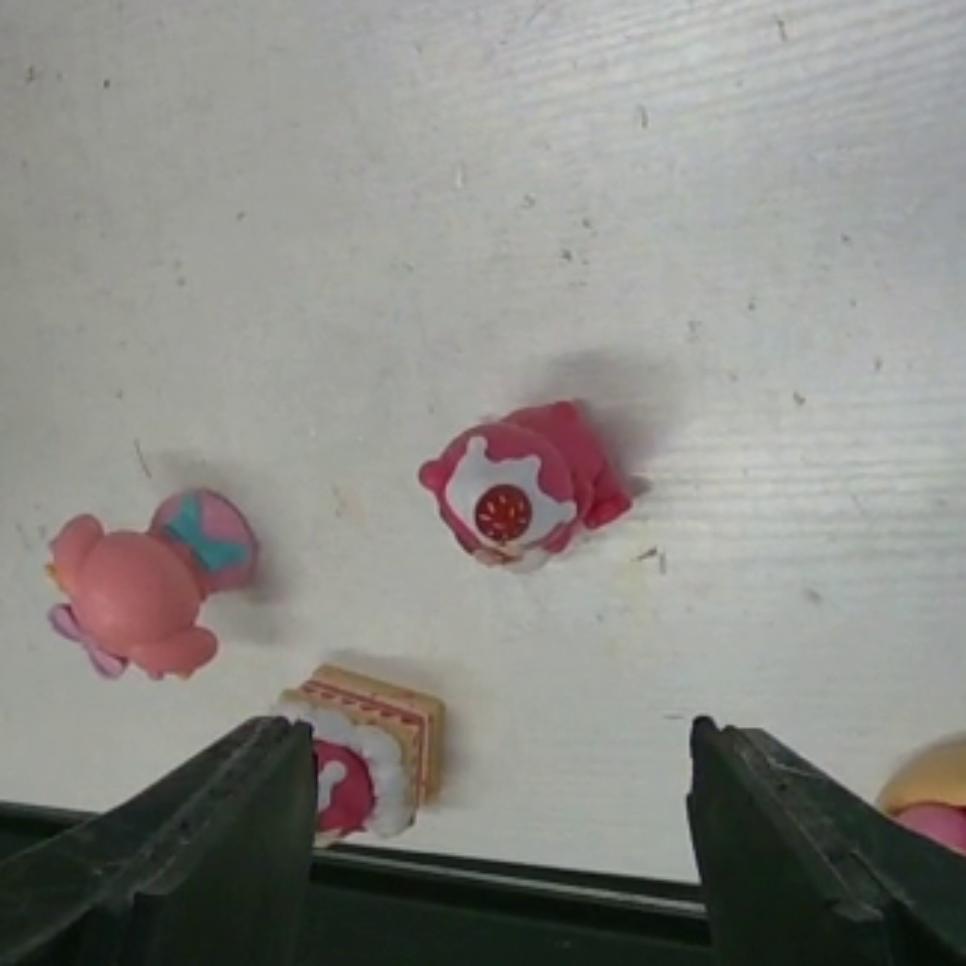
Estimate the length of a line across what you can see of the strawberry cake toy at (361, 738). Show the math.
Real size ~ 5.3 cm
Edge pixels: (353, 672), (375, 837)
Apparent size = sqrt((375 - 353)**2 + (837 - 672)**2) = 166 px
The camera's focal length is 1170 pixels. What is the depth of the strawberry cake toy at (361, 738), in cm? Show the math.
Distance from the camera = focal length * real size / apparent size = 1170 * 5.3 / 166 = 37.4 cm
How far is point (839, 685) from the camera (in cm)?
31.3
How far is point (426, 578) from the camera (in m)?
0.361
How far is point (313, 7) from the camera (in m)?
0.319
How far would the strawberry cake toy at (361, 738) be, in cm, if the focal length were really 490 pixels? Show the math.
Distance from the camera = focal length * real size / apparent size = 490 * 5.3 / 166 = 15.6 cm
